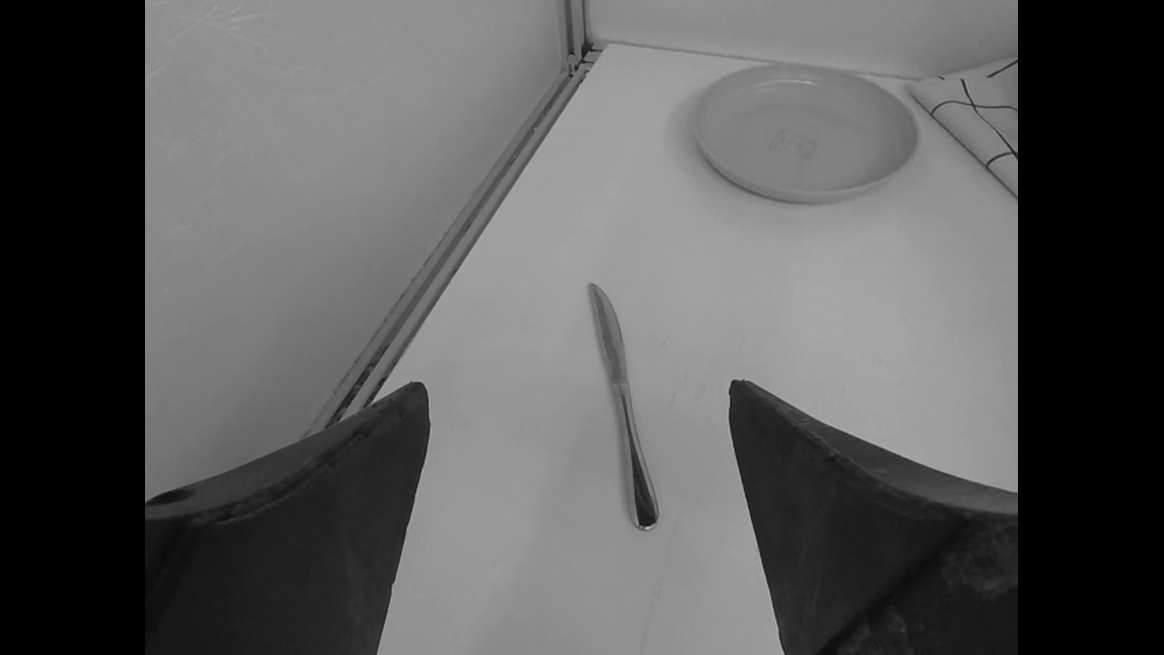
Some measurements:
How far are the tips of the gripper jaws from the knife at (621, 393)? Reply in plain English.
Around 215 mm, I'd say.

